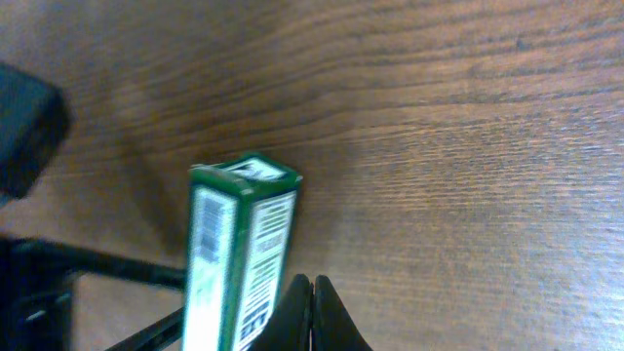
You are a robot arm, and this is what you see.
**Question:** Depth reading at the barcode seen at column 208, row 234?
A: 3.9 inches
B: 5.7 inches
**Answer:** A

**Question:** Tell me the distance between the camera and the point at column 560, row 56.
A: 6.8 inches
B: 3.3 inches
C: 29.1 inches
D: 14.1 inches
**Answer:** B

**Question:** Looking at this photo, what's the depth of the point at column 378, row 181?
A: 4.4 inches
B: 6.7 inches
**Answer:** A

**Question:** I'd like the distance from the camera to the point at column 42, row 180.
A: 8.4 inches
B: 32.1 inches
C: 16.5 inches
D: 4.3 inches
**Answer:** A

